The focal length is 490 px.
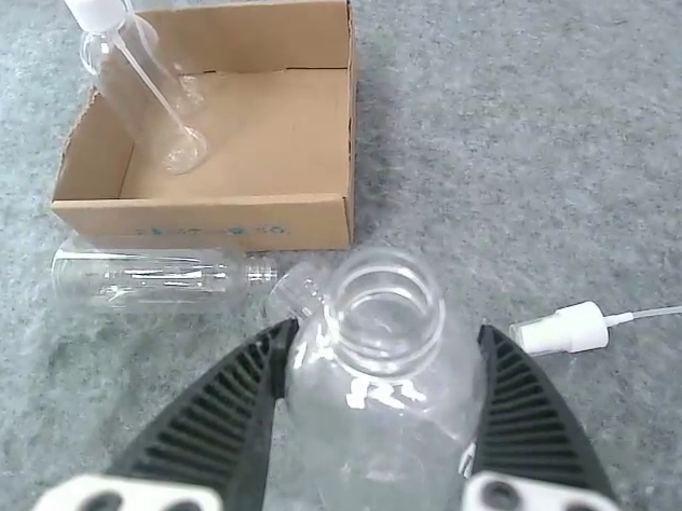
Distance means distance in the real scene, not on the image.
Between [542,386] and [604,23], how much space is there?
1.351 feet

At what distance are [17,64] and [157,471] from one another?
475mm

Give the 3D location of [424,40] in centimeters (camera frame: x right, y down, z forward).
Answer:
(7.0, -17.9, 40.5)

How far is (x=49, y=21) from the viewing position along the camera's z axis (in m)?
0.461

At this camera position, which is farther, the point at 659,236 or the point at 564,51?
the point at 564,51

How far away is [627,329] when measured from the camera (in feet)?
0.880

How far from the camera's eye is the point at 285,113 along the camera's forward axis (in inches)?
14.33

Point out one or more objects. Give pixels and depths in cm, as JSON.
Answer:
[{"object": "uncapped bottle", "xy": [380, 374], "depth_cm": 10.7}, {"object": "cardboard box", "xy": [214, 220], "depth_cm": 26.1}]

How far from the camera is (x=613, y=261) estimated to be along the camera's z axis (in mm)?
290

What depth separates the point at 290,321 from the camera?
0.129m

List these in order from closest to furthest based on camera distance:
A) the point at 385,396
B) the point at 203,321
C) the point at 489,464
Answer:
1. the point at 489,464
2. the point at 385,396
3. the point at 203,321

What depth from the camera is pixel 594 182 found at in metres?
0.320

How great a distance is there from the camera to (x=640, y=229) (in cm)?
30.0

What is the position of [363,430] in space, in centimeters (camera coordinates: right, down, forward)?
(0.5, 4.0, 11.0)

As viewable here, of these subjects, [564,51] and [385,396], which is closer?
[385,396]

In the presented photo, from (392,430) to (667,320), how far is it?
23.5cm

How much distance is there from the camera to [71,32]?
44.6 centimetres

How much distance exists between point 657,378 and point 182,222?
10.44 inches
